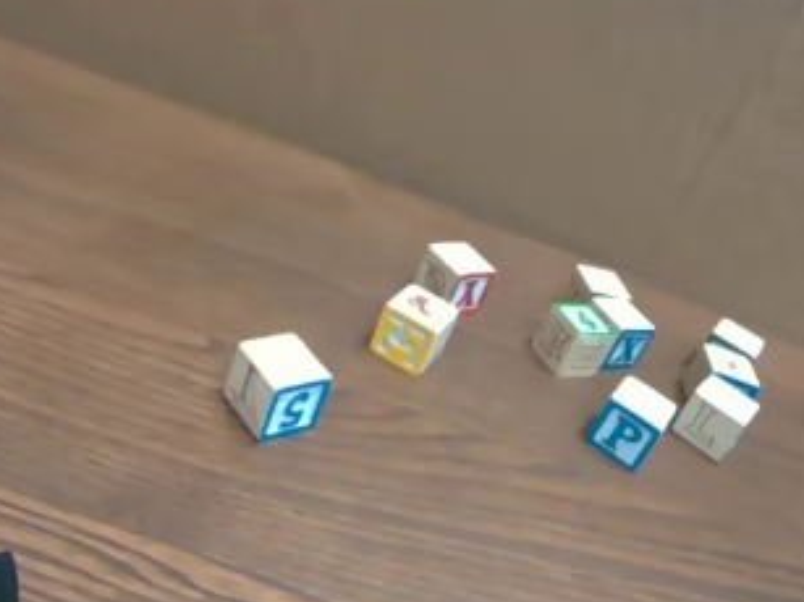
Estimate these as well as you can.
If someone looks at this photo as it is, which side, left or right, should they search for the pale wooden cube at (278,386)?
left

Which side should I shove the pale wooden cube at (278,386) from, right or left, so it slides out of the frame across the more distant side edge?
left

